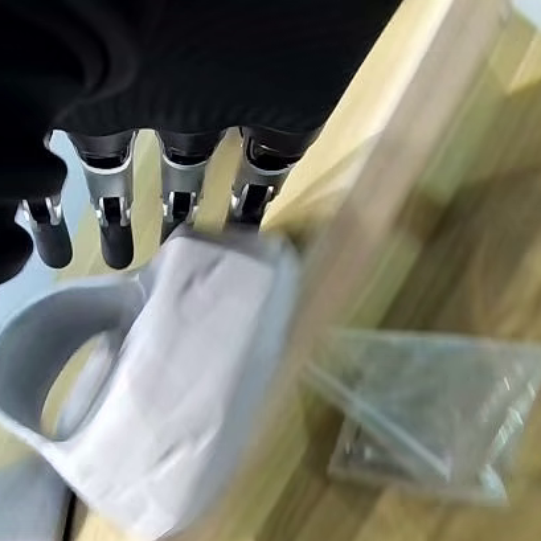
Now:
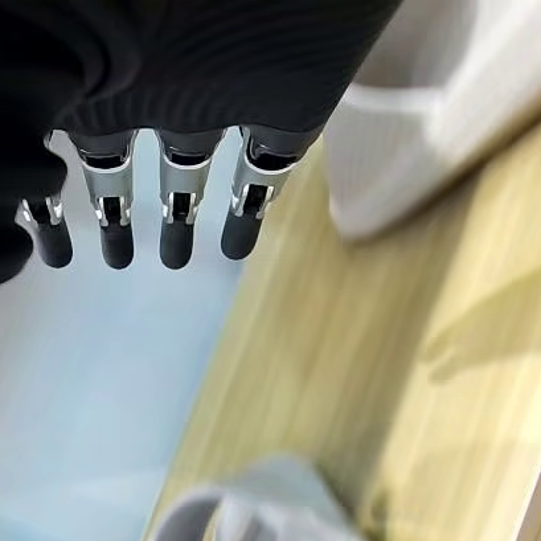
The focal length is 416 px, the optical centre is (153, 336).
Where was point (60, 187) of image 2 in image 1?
on the gripper
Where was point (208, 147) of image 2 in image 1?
on the gripper
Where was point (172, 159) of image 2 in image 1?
on the gripper
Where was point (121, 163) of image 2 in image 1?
on the gripper
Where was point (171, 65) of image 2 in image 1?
on the gripper
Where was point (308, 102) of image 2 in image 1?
on the gripper
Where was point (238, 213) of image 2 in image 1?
on the gripper
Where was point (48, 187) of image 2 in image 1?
on the gripper
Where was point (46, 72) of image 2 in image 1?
on the gripper
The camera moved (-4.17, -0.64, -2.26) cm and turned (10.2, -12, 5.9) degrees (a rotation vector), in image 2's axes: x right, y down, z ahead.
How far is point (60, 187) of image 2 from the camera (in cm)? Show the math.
Match in image 1: it moves with the camera, so can't triangulate
Depth by eye: about 6.1 cm
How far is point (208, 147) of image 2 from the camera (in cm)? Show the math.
Match in image 1: it moves with the camera, so can't triangulate
Depth by eye: about 11.8 cm
